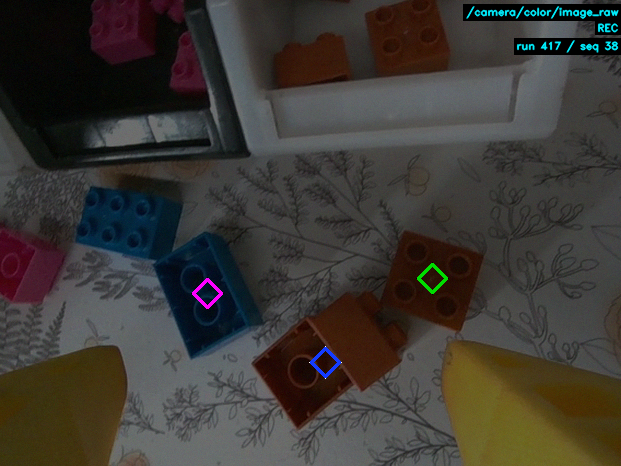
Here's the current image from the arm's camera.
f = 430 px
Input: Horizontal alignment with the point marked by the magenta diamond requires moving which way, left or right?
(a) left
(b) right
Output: (a)
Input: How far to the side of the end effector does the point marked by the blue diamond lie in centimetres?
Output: Right by 1.8 centimetres
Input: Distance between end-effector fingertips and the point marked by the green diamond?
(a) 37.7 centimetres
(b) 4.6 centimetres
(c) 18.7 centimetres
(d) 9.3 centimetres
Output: (d)
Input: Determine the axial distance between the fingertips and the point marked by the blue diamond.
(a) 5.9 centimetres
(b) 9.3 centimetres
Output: (a)
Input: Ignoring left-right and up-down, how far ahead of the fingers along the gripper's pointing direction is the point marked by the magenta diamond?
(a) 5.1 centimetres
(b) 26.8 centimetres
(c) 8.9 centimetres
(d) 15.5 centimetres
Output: (c)
